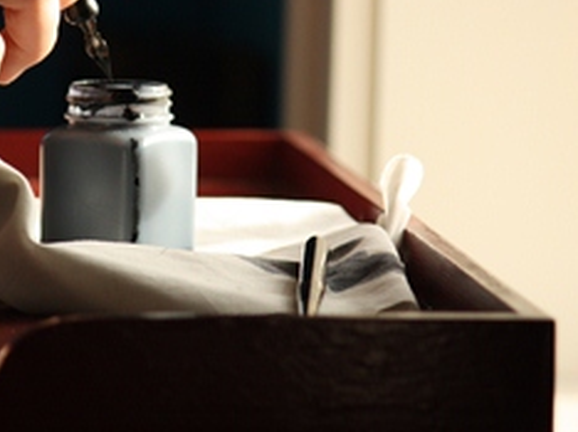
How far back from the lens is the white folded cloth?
The depth is 72.9 cm.
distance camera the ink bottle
80.8 cm or so.
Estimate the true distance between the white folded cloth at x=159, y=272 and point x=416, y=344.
Roughly 10.6 cm in a straight line.
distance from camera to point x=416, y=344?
Its depth is about 65.1 cm.
